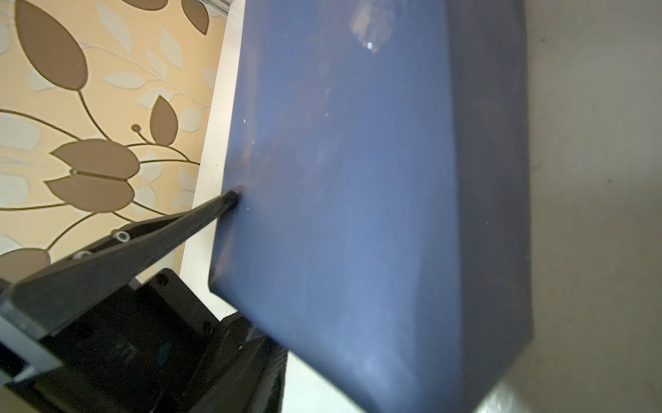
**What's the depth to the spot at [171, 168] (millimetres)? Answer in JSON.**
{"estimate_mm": 621}

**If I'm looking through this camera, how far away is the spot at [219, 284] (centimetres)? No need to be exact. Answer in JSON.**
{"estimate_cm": 12}

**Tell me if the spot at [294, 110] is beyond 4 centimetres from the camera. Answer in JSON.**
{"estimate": true}

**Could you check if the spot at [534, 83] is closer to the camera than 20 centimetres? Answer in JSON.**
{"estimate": true}

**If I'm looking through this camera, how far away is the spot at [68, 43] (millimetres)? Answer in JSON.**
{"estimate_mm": 493}

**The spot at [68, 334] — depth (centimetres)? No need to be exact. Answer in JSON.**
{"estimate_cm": 10}

